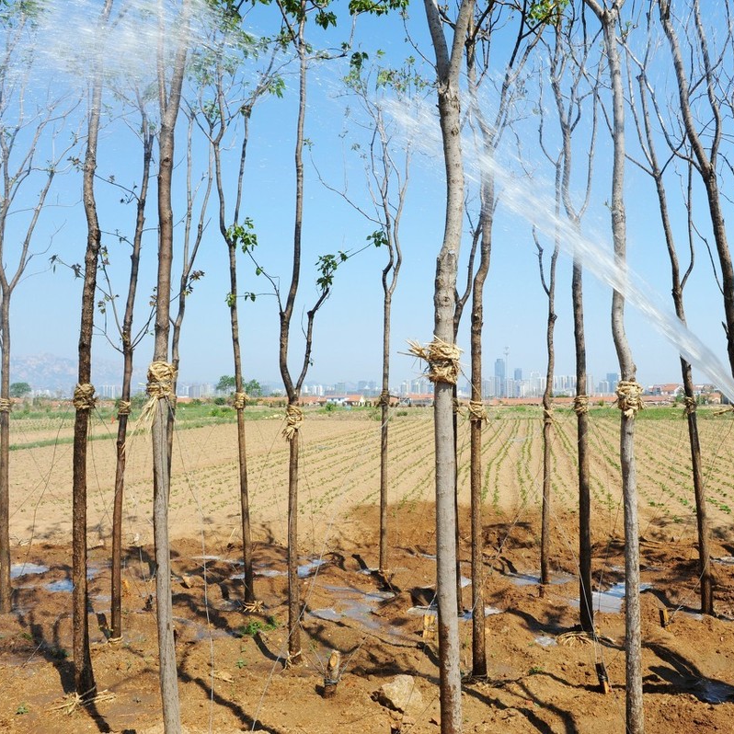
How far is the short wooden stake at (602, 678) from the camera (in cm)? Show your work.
Opposite edges: (599, 662), (606, 694)
Actual size ≈ 33.6 cm
Apparent size = √((606 - 599)² + (694 - 662)²) = 33 px
Focal length ≈ 690 px
Depth = focal length · actual size / apparent size = 690 · 33.6 / 33 = 702.5 cm
